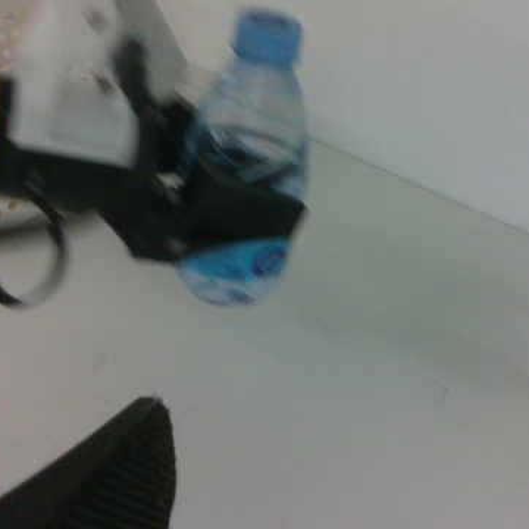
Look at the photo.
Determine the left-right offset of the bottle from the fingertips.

5.2 centimetres to the left

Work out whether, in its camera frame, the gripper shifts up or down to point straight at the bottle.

Up

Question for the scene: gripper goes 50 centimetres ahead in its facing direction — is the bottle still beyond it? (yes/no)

No

